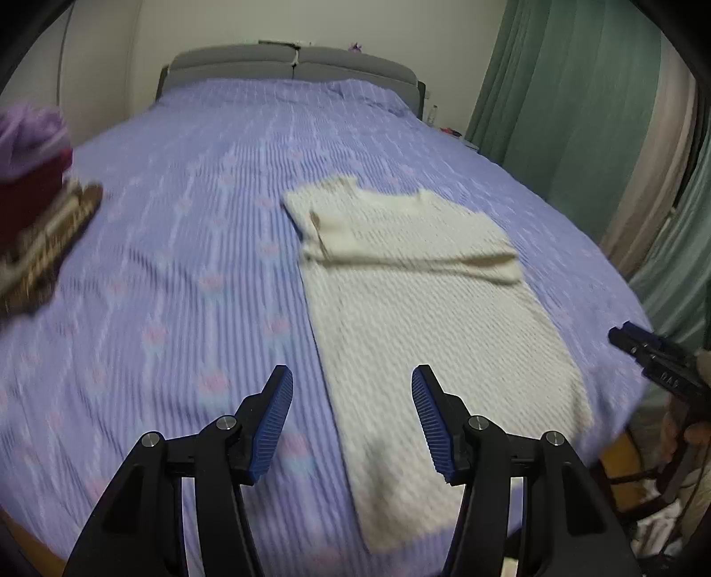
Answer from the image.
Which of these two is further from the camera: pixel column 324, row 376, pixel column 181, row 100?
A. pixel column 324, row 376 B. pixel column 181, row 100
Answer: B. pixel column 181, row 100
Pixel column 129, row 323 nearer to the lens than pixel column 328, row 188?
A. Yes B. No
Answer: A. Yes
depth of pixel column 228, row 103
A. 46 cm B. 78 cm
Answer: B. 78 cm
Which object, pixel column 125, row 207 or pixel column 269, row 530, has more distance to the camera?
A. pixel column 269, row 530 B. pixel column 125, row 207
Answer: B. pixel column 125, row 207
